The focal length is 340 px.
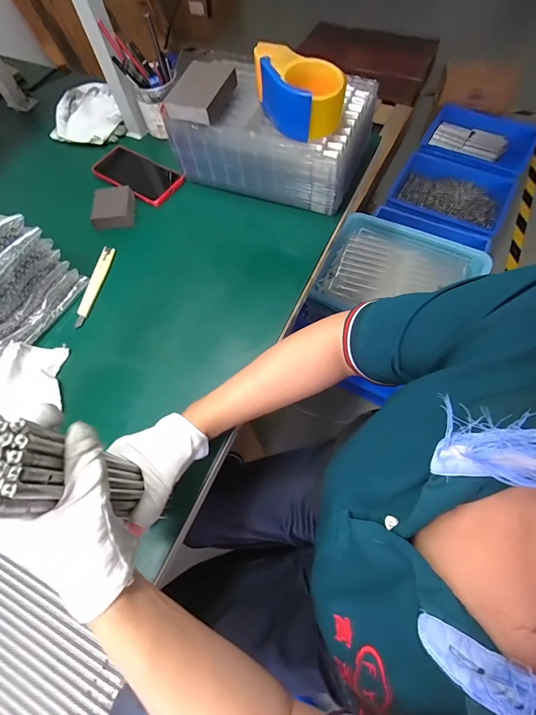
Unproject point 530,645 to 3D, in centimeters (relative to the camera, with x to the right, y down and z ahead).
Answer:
(12.2, 13.5, 15.9)

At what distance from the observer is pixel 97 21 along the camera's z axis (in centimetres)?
48.9

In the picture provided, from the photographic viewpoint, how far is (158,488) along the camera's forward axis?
1.032 ft

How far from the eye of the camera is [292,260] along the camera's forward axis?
0.552 m

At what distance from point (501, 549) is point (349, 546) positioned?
0.366ft

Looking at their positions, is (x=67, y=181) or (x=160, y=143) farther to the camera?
(x=67, y=181)

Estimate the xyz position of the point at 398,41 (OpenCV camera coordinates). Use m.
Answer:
(0.779, -1.893, 2.046)

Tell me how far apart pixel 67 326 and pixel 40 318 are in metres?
0.034

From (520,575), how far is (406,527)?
0.062 meters

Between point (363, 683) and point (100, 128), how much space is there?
0.850 metres

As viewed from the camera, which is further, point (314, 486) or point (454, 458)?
point (314, 486)

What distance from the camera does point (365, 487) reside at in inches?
10.76

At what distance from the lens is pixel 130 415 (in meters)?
0.432

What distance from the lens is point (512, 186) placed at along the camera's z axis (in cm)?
125.7

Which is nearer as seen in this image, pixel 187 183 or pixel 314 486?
pixel 314 486

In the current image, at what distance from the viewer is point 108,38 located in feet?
1.672

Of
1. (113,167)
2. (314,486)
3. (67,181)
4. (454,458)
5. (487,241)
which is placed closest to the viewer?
(454,458)

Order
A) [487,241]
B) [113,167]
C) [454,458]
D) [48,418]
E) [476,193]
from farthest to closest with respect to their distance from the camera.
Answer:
[476,193]
[487,241]
[113,167]
[48,418]
[454,458]

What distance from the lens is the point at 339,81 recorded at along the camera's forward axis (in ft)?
1.389

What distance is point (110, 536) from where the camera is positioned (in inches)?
8.84

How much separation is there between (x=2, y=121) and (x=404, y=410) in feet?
3.209

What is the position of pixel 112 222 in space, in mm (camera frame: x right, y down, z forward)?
(-248, -216, 545)

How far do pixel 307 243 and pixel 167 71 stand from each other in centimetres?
37.2
